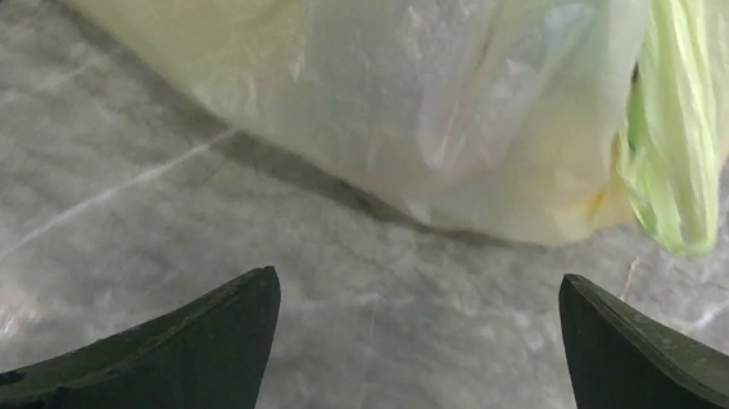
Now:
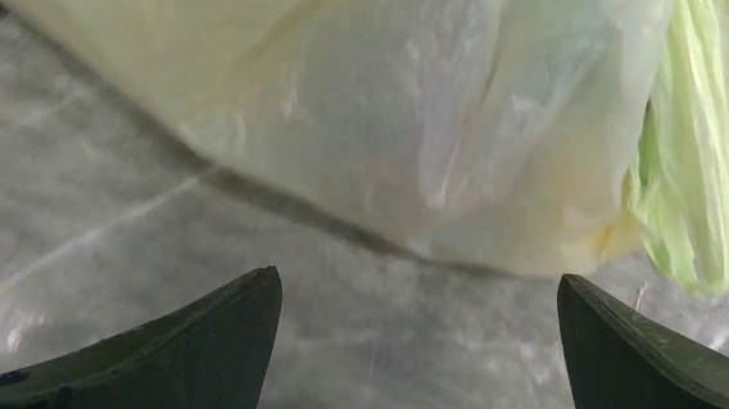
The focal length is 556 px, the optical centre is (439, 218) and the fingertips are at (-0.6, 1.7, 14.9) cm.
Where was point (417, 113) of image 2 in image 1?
[417, 76]
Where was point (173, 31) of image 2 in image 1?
out of view
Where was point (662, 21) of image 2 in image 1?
out of view
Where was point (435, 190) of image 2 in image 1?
[434, 150]
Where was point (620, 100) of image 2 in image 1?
[608, 64]
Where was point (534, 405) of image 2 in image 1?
[528, 371]
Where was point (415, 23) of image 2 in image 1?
out of view
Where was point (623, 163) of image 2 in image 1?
[611, 126]
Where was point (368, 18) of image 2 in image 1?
out of view
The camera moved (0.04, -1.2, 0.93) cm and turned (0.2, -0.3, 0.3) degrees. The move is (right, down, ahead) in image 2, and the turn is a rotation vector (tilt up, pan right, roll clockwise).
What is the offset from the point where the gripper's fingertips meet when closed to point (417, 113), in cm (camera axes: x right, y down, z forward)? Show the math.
Same point in image 1: (417, 76)
Lens distortion: small
With the camera's turn undone = (417, 76) rotated by (-0.2, 0.3, -0.3) degrees = (419, 78)
Parallax in y = 78 - 113 = -35 px
Pixels from centre = 78 - 218 = -140 px
Depth = (focal length * move down - pixels from centre * move ahead) / parallax = (556 * (-1.2) - (-140) * 0.93) / (-35) = (-667.2 - (-130.2)) / (-35) = -537 / (-35) = 15.3 cm
Right of the camera = (x - centre x) * depth / focal length = (417 - 439) * 15.3 / 556 = -0.6 cm
Down from the camera = (y - centre y) * depth / focal length = (113 - 218) * 15.3 / 556 = -2.9 cm
From the fingertips = (right, down, depth) - fingertips = (-0.6, -2.9, 15.3) - (-0.6, 1.7, 14.9) = (0.0, -4.6, 0.4) cm
Between the fingers? no
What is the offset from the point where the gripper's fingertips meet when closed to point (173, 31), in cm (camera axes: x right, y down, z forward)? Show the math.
Same point in image 1: out of view, so can't triangulate
Estimated depth ≈ 13.1 cm
Right of the camera = (x - centre x) * depth / focal length = (173 - 439) * 13.1 / 556 = -6.3 cm
Down from the camera = (y - centre y) * depth / focal length = (31 - 218) * 13.1 / 556 = -4.4 cm
From the fingertips = (right, down, depth) - fingertips = (-6.3, -4.4, 13.1) - (-0.6, 1.7, 14.9) = (-5.7, -6.1, -1.8) cm
Between the fingers? no
